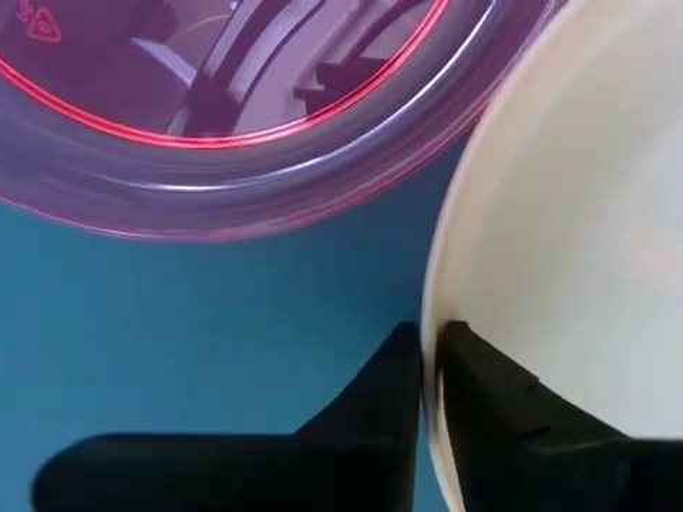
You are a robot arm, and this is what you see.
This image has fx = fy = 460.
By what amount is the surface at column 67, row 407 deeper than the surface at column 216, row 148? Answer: Approximately 2 cm.
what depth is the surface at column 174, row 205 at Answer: The camera is 10 cm from the surface at column 174, row 205.
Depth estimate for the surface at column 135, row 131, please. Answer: I'd say 10 cm.
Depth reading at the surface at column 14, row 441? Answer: Depth: 12 cm.
